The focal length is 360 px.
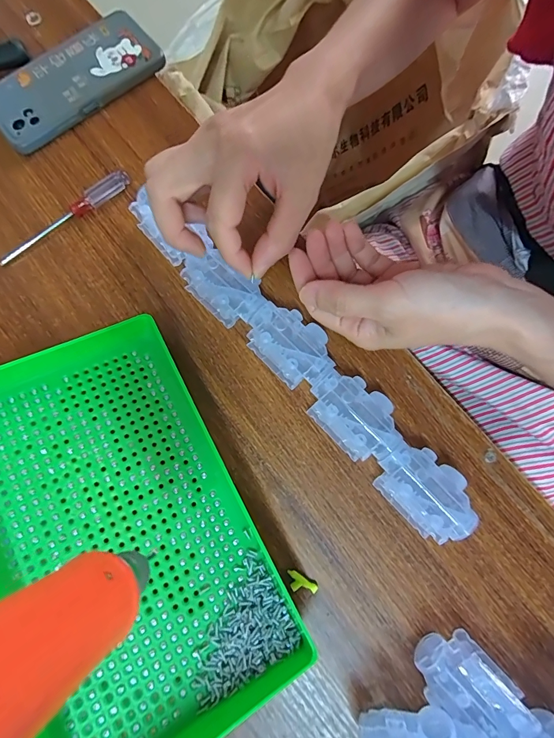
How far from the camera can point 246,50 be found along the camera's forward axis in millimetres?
494

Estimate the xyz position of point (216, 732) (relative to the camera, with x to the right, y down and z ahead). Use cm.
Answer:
(-3.2, 19.1, 18.7)

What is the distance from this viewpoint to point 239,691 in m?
0.21

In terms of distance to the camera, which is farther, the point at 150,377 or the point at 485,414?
the point at 485,414

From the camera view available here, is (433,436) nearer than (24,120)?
Yes

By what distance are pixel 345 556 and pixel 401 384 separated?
0.13 m

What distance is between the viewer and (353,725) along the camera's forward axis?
226mm

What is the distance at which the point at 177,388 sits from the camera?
0.885ft

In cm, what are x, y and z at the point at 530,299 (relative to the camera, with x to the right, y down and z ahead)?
(13.8, -3.8, 19.5)

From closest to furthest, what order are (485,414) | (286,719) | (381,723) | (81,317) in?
1. (381,723)
2. (286,719)
3. (81,317)
4. (485,414)

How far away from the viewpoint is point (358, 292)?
0.699ft

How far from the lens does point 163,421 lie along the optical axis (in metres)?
0.26

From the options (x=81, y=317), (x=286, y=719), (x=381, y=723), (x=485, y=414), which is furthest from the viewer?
(x=485, y=414)

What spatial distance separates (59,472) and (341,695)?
0.23 meters

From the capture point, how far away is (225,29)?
476mm

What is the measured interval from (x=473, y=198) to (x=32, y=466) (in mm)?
455

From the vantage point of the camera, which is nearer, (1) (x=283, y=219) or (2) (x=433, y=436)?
(1) (x=283, y=219)

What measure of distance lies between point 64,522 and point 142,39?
422 millimetres

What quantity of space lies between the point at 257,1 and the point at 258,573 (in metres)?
0.66

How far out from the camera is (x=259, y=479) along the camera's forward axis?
264 mm

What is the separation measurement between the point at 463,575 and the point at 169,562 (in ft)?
0.66

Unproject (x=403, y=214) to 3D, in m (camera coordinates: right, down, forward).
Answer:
(0.156, -0.190, 0.440)

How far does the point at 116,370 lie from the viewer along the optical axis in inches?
10.45
